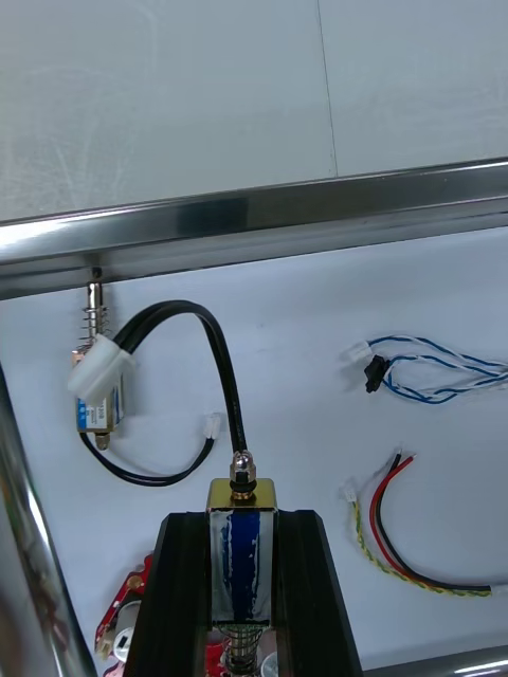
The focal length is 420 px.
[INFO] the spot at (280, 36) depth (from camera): 13.9 centimeters
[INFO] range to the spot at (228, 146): 14.5 centimeters
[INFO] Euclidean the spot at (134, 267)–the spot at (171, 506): 10.1 centimeters
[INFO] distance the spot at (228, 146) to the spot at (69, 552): 17.6 centimeters
